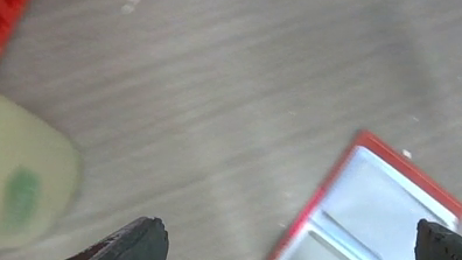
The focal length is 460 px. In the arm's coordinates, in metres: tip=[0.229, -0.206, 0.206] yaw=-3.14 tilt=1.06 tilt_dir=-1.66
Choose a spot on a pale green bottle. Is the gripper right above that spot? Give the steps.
Pale green bottle: at (1, 170)
Going straight down, the gripper lands at: (247, 245)
Offset right in the image ≈ -0.120 m
Offset up in the image ≈ 0.030 m
Image right, in the arm's axes = (cos(yaw), sin(yaw)) = (cos(-3.14), sin(-3.14)) = (-1.000, -0.002)
Image up, in the arm's axes = (-sin(yaw), cos(yaw)) = (0.002, -1.000)
Move = offset right × image right + offset up × image up = -0.120 × (-1.000, -0.002) + 0.030 × (0.002, -1.000) = (0.120, -0.030) m
Target = tip + move = (0.229, -0.206) + (0.120, -0.030) = (0.349, -0.236) m
Distance to move = √(0.120² + (-0.030)²) = 0.124 m
Lined up (within 0.02 m)? 0.124 ≥ 0.02, so no
